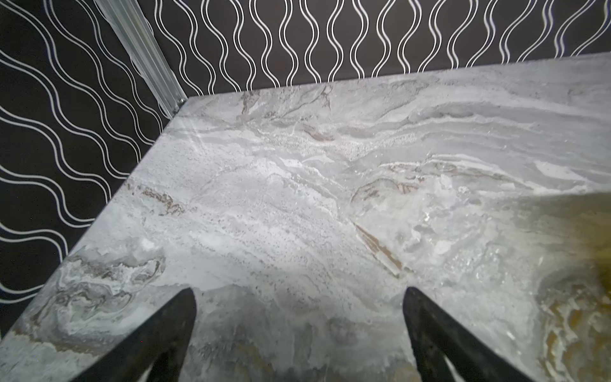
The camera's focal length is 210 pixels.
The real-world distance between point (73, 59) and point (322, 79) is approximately 36.6cm.
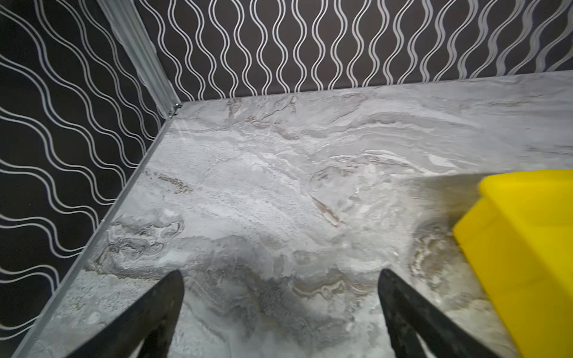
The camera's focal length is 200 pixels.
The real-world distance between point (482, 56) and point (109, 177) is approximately 78.5cm.
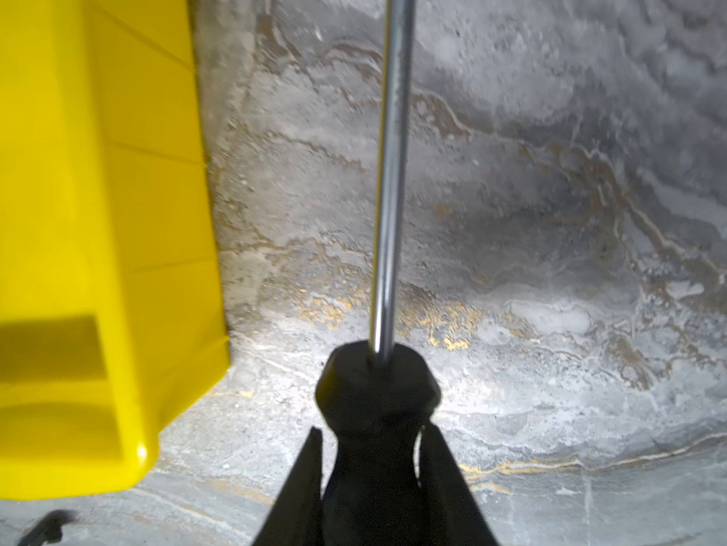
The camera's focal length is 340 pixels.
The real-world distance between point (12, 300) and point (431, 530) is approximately 27.0cm.
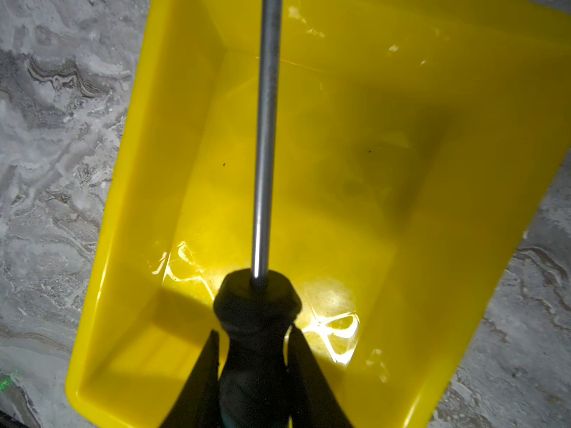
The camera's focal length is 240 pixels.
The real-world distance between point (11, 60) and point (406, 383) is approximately 36.9cm.
